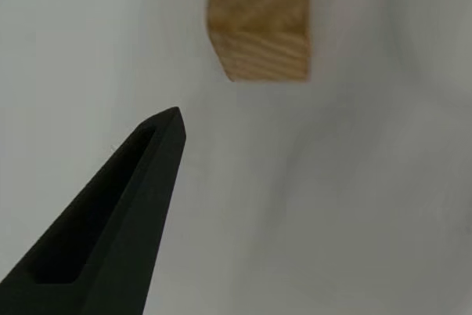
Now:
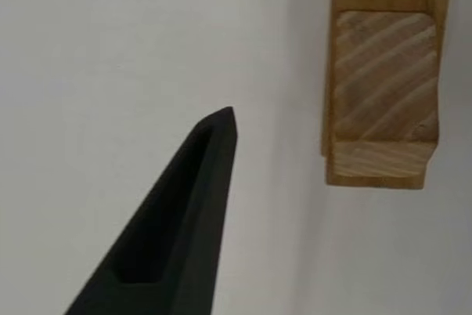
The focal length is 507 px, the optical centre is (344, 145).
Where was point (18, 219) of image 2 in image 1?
out of view
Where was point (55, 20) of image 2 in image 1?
out of view
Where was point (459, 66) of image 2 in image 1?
out of view
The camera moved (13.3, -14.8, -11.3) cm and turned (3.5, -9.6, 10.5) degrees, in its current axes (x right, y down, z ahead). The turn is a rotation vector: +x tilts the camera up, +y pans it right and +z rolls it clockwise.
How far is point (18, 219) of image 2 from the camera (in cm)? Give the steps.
In image 1: out of view, so can't triangulate
Depth by eye: about 22.1 cm
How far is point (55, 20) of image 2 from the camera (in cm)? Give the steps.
In image 1: out of view, so can't triangulate
Depth by eye: about 17.9 cm
